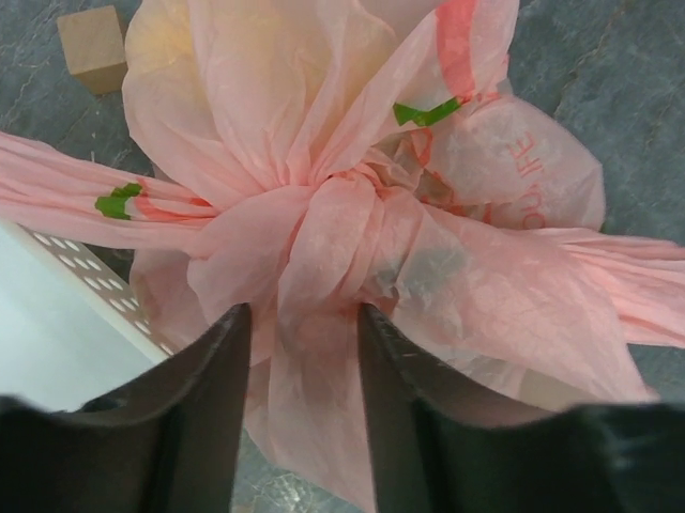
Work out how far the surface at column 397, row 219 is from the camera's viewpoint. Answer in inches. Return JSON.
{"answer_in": 5.2}
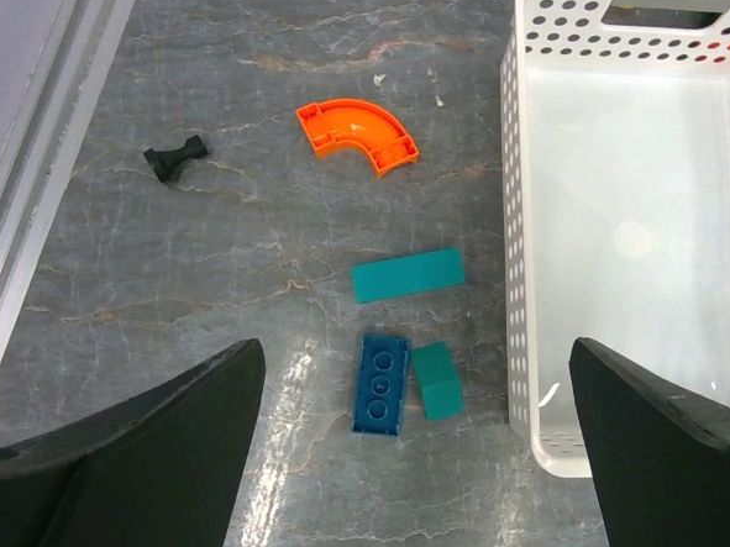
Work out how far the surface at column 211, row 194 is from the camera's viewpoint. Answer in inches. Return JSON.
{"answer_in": 15.1}
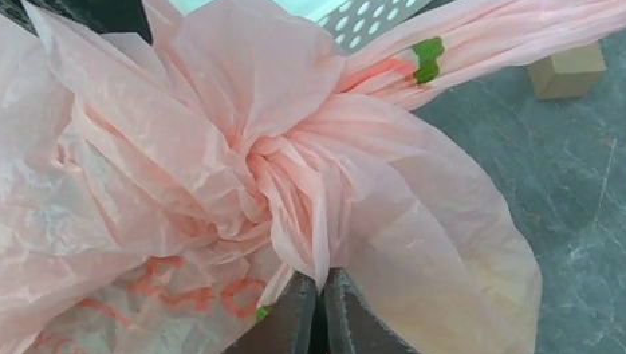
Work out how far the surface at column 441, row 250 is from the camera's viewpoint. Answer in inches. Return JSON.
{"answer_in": 6.1}
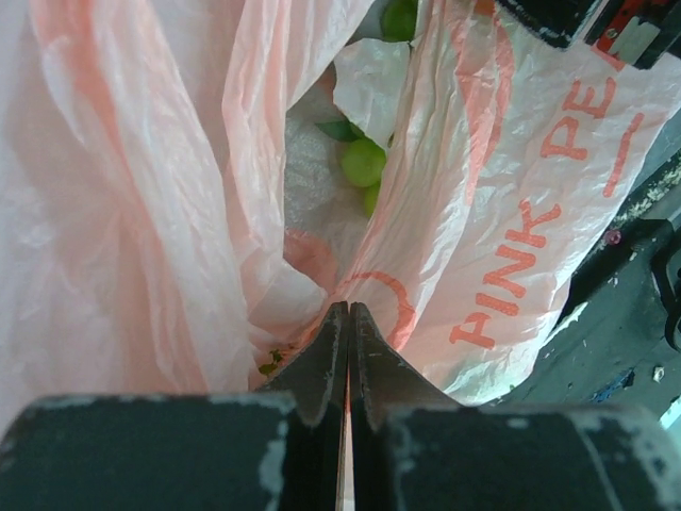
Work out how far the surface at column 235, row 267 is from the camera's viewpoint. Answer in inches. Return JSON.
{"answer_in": 6.1}
